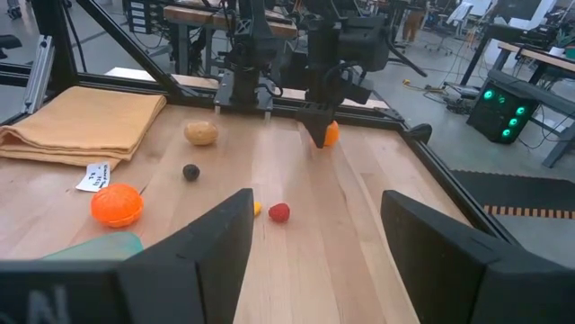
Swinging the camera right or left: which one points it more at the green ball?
left
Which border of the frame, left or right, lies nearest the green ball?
left
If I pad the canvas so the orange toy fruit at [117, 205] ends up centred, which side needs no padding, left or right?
right
